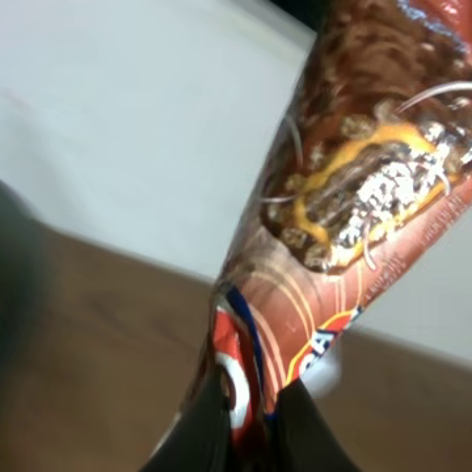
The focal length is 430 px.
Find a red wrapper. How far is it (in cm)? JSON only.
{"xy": [441, 78], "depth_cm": 7.6}
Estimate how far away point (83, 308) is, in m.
0.530
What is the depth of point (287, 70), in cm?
45.4
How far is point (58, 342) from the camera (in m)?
0.485
